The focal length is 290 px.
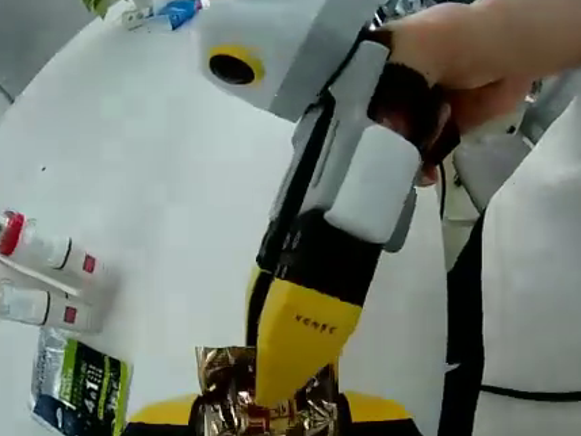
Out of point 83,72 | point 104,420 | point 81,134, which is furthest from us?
point 83,72

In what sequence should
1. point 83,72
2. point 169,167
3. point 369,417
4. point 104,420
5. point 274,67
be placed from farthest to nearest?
point 83,72, point 169,167, point 104,420, point 274,67, point 369,417

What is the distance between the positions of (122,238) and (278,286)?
0.266 meters

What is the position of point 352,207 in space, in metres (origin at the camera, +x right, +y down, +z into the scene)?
(0.016, -0.003, 0.071)

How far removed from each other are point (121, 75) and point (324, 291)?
0.606 meters

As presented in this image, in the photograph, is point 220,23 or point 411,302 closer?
point 220,23

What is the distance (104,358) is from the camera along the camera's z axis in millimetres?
211

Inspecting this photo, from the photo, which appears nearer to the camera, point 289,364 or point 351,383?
point 289,364

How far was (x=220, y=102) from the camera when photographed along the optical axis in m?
0.364

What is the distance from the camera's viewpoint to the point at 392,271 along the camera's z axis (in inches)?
9.50

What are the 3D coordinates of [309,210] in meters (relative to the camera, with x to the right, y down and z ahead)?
(0.005, -0.002, 0.079)

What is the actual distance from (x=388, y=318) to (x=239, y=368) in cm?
16.4

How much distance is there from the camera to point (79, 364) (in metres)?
0.207

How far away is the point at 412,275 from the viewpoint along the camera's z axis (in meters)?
0.238

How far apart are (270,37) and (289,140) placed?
0.230 meters

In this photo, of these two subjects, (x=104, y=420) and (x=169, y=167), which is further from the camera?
(x=169, y=167)

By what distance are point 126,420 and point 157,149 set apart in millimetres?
315

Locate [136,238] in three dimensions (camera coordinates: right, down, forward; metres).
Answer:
(-0.164, 0.018, 0.275)

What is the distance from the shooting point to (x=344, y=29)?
8.1 cm

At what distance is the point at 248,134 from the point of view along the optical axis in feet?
1.076

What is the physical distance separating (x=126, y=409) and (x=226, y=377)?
19.8cm

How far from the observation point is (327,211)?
74 millimetres

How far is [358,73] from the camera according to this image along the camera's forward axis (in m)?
0.079
